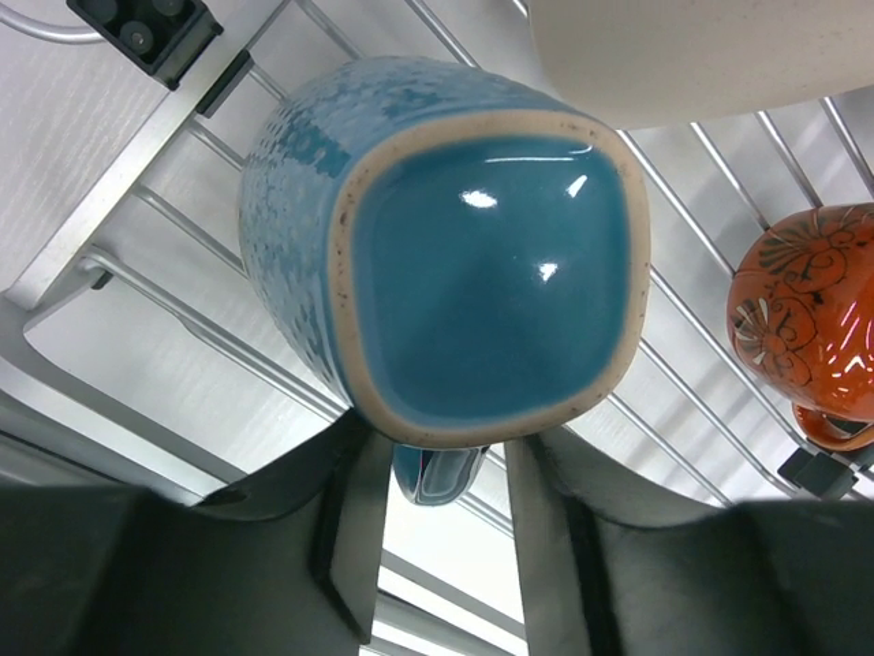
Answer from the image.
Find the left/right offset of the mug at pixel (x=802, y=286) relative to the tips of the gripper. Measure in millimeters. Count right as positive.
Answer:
125
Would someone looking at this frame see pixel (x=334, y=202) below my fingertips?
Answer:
no
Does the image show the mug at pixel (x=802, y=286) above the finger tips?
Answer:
yes
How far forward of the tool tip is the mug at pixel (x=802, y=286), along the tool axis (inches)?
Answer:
2.0
